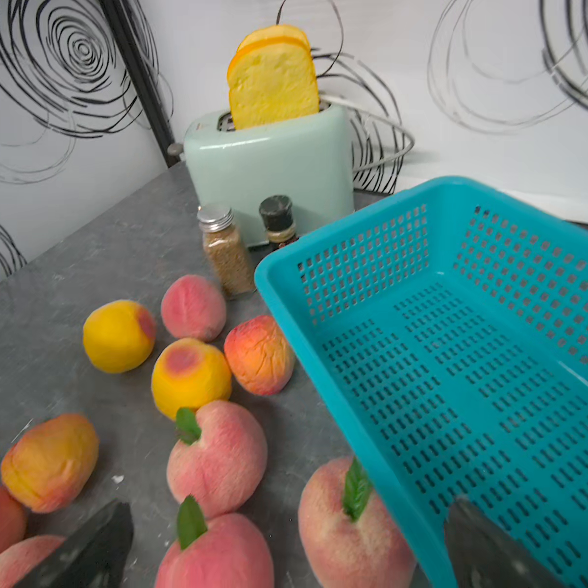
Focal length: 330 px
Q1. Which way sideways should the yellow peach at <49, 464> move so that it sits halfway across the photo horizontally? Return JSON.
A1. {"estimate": "right"}

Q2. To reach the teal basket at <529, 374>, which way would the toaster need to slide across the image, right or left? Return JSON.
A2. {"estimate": "right"}

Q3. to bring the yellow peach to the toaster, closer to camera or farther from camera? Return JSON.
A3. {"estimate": "farther"}

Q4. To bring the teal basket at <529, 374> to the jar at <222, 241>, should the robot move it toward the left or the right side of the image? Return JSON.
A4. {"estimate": "left"}

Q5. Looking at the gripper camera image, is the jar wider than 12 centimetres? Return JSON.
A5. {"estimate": false}

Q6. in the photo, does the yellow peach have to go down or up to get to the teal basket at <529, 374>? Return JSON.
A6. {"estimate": "up"}

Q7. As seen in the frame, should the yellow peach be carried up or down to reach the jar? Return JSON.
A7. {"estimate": "up"}

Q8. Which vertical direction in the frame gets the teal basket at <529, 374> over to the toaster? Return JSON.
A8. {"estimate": "up"}

